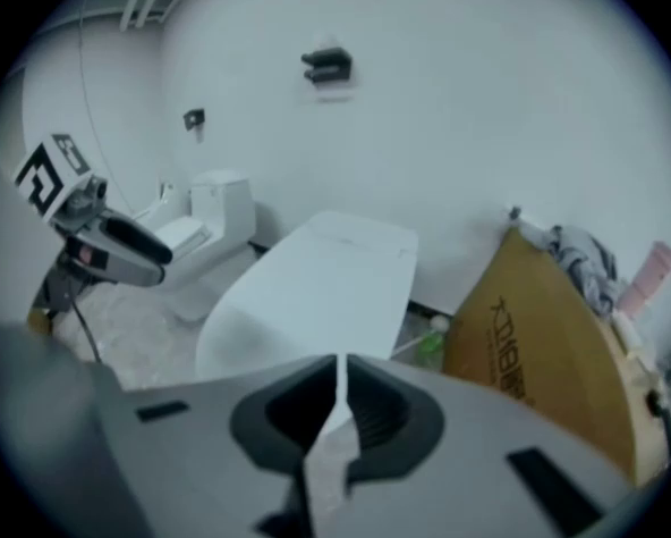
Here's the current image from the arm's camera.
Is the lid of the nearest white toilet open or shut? shut
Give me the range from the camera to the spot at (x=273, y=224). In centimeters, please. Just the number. 108.3
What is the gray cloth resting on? the brown cardboard box
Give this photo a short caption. Gripper view of white toilets by a wall
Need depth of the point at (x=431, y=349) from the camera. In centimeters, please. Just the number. 71.9
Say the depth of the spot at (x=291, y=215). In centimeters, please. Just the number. 96.8
